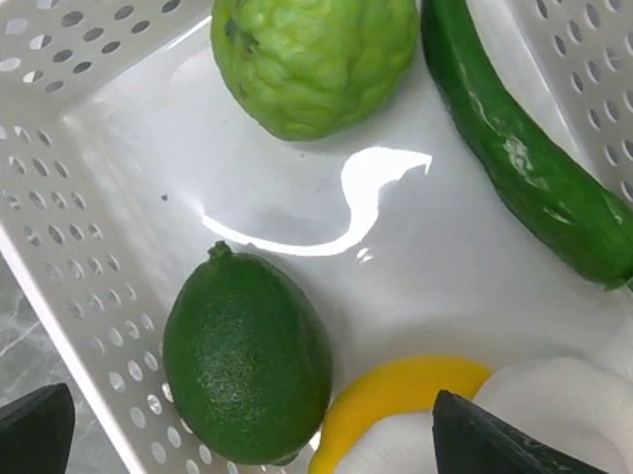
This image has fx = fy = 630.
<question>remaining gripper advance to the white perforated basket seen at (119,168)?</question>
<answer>To be level with the white perforated basket seen at (119,168), the gripper must still advance 15.2 centimetres.</answer>
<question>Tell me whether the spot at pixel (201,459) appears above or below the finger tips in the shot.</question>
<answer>In the shot, the spot at pixel (201,459) is below the finger tips.</answer>
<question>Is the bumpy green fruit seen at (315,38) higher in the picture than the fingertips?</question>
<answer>Yes.</answer>
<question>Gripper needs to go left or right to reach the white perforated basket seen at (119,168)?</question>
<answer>Horizontally, the white perforated basket seen at (119,168) is offset from the gripper to the left.</answer>
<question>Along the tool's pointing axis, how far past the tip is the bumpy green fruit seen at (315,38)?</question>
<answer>The remaining forward travel before the fingers are even with the bumpy green fruit seen at (315,38) is 11.5 centimetres.</answer>
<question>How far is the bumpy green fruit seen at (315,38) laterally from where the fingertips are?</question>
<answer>The off-center distance of the bumpy green fruit seen at (315,38) from the gripper centerline is 1.7 centimetres right.</answer>
